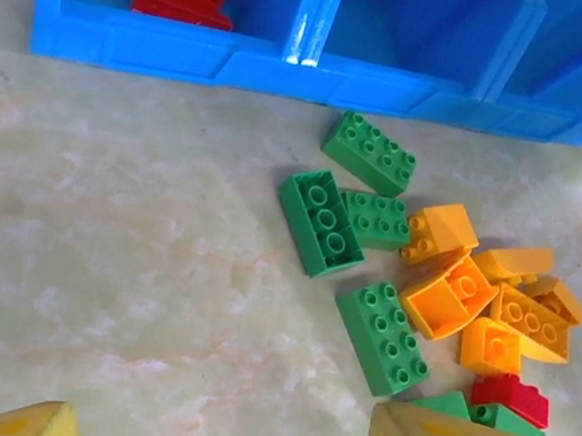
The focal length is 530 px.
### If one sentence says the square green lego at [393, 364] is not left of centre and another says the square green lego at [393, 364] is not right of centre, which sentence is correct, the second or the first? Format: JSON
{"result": "the first"}

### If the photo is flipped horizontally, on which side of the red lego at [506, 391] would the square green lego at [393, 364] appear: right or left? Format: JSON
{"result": "right"}

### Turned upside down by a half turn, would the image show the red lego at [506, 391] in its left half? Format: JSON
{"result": "yes"}

